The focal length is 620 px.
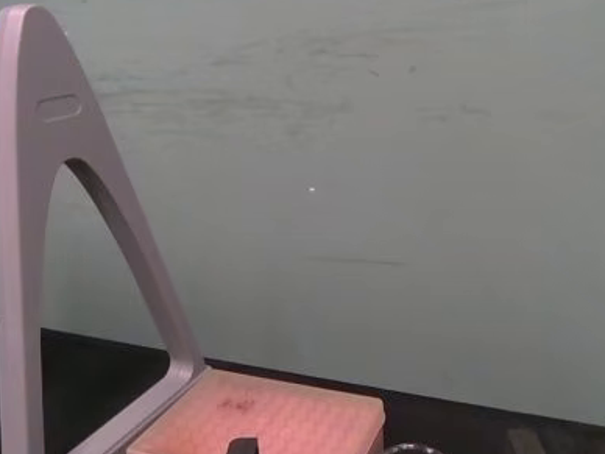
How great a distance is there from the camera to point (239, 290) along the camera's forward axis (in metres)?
0.828

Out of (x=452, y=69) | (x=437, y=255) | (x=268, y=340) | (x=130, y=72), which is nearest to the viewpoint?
(x=452, y=69)

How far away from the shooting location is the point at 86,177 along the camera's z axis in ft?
1.211

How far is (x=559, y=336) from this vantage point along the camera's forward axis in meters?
0.649

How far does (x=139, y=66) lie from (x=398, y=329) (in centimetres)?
45.3

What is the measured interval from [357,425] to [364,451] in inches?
0.61

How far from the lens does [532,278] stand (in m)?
0.642

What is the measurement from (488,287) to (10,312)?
0.494 meters

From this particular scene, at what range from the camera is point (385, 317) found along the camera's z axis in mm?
741

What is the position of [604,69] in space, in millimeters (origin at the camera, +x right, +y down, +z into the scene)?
(278, -145, 547)

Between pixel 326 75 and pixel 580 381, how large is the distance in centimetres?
43.8

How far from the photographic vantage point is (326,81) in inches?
26.50

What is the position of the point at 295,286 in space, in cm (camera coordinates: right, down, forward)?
(-0.8, 7.6, 78.5)

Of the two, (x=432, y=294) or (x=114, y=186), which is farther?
(x=432, y=294)

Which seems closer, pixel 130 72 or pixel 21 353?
pixel 21 353

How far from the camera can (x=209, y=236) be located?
2.681ft

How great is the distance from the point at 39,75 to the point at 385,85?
396 mm

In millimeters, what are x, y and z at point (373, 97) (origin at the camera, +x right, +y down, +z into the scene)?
(76, -138, 655)

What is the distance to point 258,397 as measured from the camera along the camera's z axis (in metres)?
0.358

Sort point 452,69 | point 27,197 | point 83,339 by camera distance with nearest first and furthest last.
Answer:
1. point 27,197
2. point 83,339
3. point 452,69

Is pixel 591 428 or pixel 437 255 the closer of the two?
pixel 591 428

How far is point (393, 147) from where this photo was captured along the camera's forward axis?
2.178ft

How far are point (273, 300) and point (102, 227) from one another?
27.6cm
